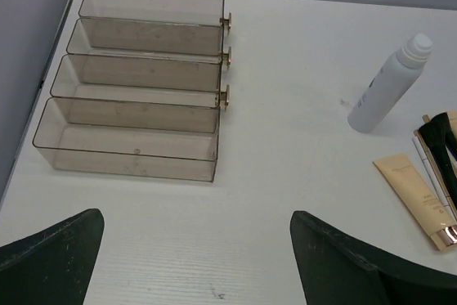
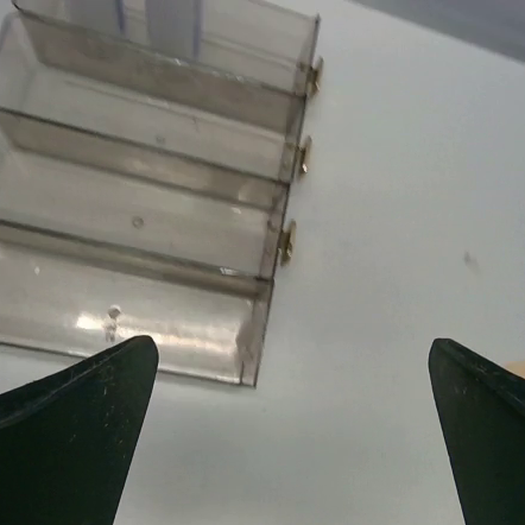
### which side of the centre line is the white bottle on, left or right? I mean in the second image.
Left

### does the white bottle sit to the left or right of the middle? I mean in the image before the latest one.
Right

